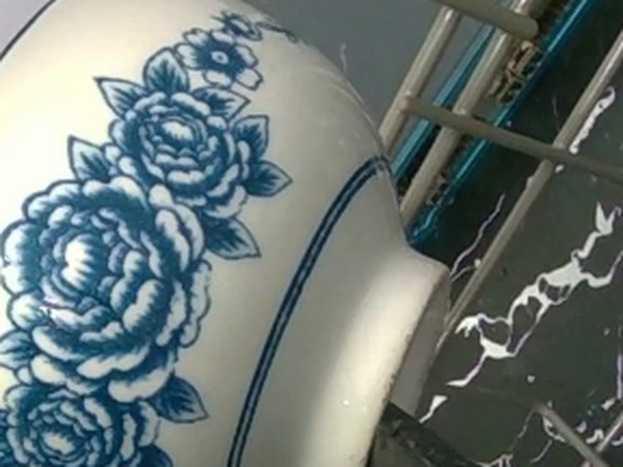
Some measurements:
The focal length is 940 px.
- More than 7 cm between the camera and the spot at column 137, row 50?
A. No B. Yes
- B
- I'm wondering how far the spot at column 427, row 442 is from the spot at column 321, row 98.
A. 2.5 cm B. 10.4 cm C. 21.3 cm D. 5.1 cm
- D
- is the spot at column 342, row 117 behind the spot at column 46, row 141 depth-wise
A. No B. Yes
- B
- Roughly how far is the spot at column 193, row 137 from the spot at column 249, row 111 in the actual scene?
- 1.0 cm
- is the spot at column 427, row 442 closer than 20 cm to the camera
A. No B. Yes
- B
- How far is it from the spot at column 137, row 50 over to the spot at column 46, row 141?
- 1.9 cm
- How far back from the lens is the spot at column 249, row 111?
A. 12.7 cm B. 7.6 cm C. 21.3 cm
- A
